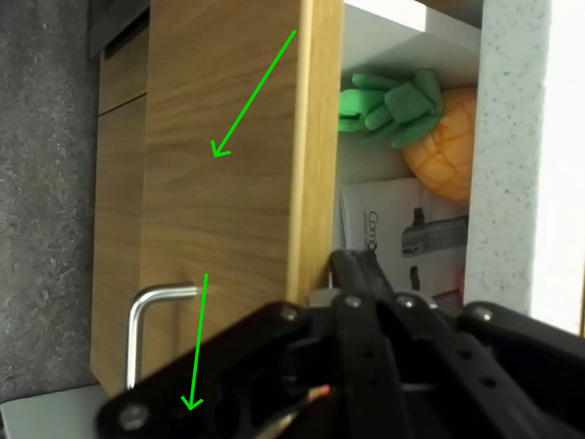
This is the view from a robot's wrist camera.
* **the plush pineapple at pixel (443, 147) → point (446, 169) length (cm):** 1.8
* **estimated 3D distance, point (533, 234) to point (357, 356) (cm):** 12.9
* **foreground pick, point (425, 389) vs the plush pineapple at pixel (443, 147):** point (425, 389)
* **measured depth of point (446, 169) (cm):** 36.3
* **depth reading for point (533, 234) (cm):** 19.4
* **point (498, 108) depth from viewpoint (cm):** 20.3
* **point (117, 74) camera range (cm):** 69.4
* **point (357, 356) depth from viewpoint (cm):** 9.7
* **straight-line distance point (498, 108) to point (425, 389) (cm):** 14.5
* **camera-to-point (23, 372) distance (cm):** 82.9
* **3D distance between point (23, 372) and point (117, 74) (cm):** 56.9
